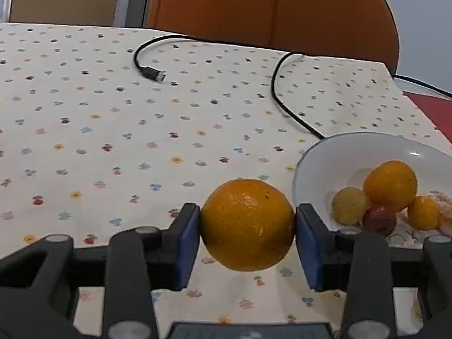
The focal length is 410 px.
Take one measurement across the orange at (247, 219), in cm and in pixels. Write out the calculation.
Actual size ≈ 3.3 cm
Edges: (247, 179), (247, 270)
Apparent size = 270 - 179 = 91 px
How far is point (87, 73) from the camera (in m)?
0.375
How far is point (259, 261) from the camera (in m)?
0.135
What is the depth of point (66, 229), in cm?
21.7
